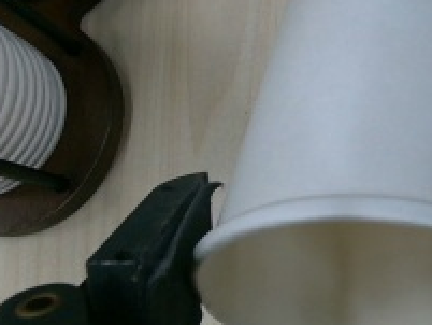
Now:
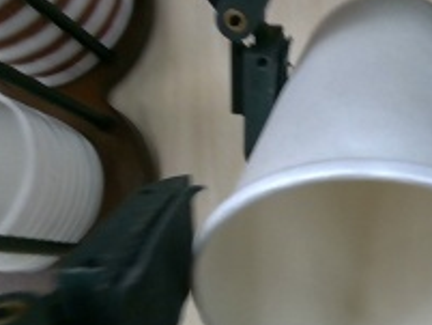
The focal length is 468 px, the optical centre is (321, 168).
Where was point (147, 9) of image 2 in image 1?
out of view
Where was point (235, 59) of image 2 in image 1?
moved
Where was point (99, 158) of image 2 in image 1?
[63, 82]
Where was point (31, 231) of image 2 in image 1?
out of view
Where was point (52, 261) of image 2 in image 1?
[7, 189]
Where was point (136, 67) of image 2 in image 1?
out of view
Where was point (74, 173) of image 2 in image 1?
[35, 94]
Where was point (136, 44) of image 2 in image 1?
out of view
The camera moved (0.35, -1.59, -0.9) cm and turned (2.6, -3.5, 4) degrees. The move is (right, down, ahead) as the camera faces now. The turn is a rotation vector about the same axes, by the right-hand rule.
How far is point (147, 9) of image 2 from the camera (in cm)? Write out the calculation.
Match in image 1: out of view, so can't triangulate
Depth by eye ≈ 25.1 cm
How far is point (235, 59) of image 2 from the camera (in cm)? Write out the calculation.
Match in image 1: it moved, so can't triangulate
Depth by eye ≈ 11.4 cm
